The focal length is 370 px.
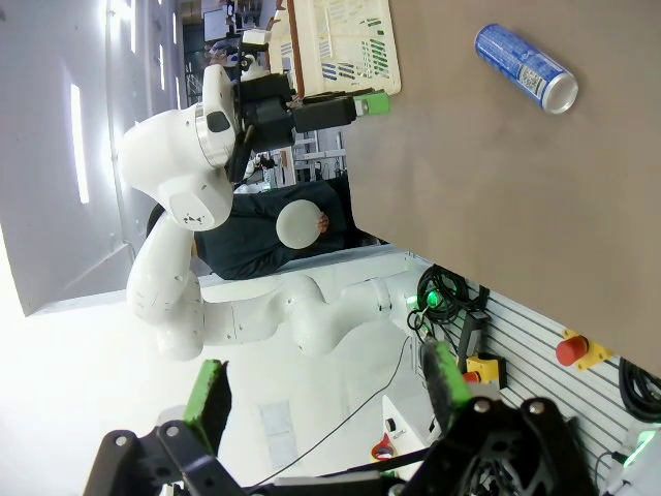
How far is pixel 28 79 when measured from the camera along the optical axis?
1849 mm

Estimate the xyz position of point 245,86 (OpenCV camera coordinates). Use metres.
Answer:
(-0.098, -0.196, 0.396)

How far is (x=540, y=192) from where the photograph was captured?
1.320ft

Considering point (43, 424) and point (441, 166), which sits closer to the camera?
point (441, 166)

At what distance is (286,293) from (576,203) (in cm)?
68.8

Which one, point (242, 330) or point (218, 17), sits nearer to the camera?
point (242, 330)

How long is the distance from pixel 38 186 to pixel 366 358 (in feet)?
8.210

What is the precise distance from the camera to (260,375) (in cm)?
184.8

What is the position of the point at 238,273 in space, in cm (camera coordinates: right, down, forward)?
(-45.4, 8.7, 180.5)

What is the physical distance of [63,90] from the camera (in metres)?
2.406

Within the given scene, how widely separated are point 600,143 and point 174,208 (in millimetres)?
507

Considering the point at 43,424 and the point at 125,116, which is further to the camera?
the point at 125,116

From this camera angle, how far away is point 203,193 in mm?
446

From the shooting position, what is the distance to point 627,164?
271mm

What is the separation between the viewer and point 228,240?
5.855 ft

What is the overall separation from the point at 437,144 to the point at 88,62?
384.0cm

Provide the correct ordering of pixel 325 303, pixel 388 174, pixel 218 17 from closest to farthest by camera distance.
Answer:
1. pixel 388 174
2. pixel 325 303
3. pixel 218 17

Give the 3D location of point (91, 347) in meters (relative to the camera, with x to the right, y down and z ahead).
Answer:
(-1.306, 0.503, 1.713)

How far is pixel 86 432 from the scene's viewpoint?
1.779m

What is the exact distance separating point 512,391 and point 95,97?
4119mm

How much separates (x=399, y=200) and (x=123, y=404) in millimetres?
1917

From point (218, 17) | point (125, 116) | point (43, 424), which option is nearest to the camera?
point (43, 424)

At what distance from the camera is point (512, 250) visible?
0.475m
